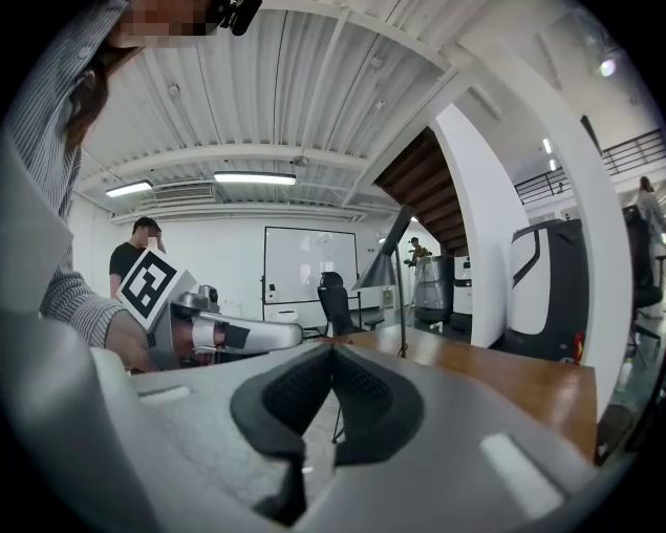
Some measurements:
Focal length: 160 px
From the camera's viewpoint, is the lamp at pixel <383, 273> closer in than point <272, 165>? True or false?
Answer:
true
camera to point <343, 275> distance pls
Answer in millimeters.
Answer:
About 2091 millimeters from the camera.
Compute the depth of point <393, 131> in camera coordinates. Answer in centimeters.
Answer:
Close to 149.2 centimeters.
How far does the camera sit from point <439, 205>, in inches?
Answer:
The depth is 92.0 inches.
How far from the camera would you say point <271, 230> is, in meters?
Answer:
Point <271, 230> sits about 1.763 meters away.
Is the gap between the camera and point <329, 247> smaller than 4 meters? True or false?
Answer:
true
